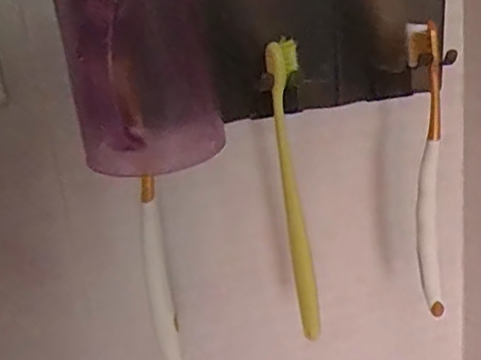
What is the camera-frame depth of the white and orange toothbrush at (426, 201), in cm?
35.9
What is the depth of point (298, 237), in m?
0.330
